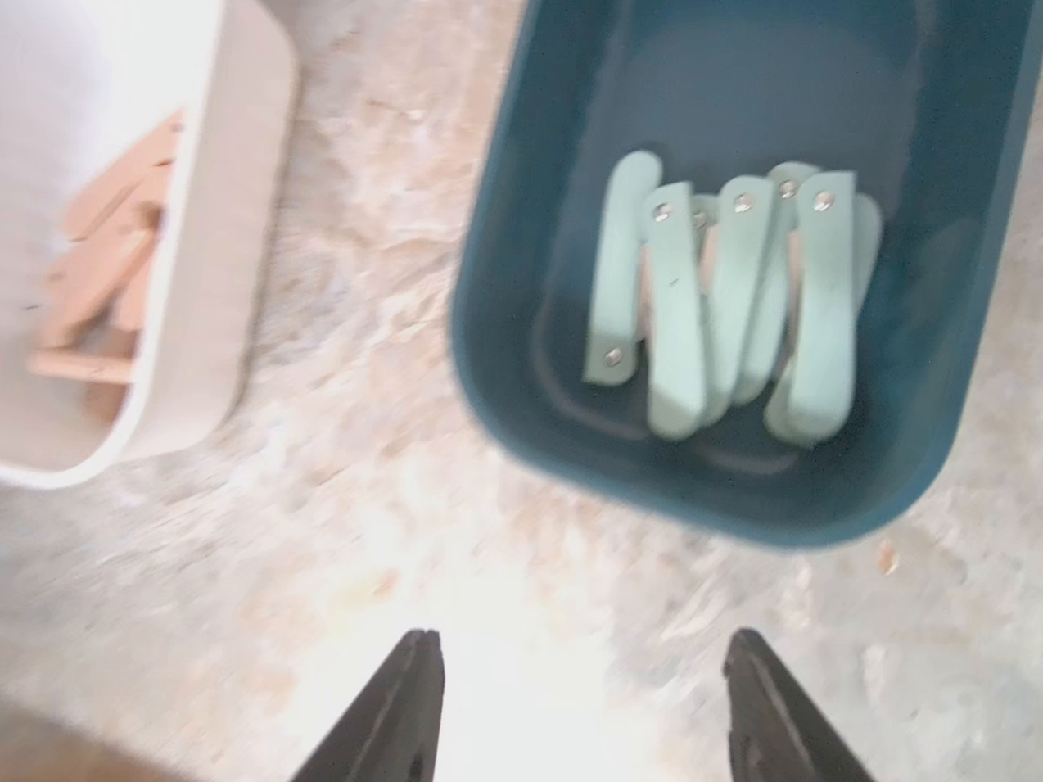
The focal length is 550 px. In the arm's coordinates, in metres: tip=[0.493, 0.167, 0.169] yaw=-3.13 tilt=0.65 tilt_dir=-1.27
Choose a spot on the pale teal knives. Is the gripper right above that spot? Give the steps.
Pale teal knives: at (675, 304)
Going straight down, the gripper lands at: (655, 511)
Gap right in the image ≈ 0.011 m
Gap up in the image ≈ 0.082 m
Image right, in the arm's axes = (cos(yaw), sin(yaw)) = (cos(-3.13), sin(-3.13)) = (-1.000, -0.012)
Image up, in the arm's axes = (-sin(yaw), cos(yaw)) = (0.012, -1.000)
Move = gap right · image right + gap up · image up = 0.011 · (-1.000, -0.012) + 0.082 · (0.012, -1.000) = (-0.010, -0.082) m
Goal = tip + move = (0.493, 0.167) + (-0.010, -0.082) = (0.483, 0.085) m
Distance to move = √((-0.010)² + (-0.082)²) = 0.083 m
Lined up (within 0.02 m)? 0.083 ≥ 0.02, so no
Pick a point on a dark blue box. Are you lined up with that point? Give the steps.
Dark blue box: at (538, 160)
Going straight down, the gripper lands at: (655, 511)
Gap right in the image ≈ -0.046 m
Gap up in the image ≈ 0.141 m
Image right, in the arm's axes = (cos(yaw), sin(yaw)) = (cos(-3.13), sin(-3.13)) = (-1.000, -0.012)
Image up, in the arm's axes = (-sin(yaw), cos(yaw)) = (0.012, -1.000)
Move = gap right · image right + gap up · image up = -0.046 · (-1.000, -0.012) + 0.141 · (0.012, -1.000) = (0.048, -0.140) m
Goal = tip + move = (0.493, 0.167) + (0.048, -0.140) = (0.541, 0.027) m
Distance to move = √(0.048² + (-0.140)²) = 0.148 m
Lined up (within 0.02 m)? 0.148 ≥ 0.02, so no
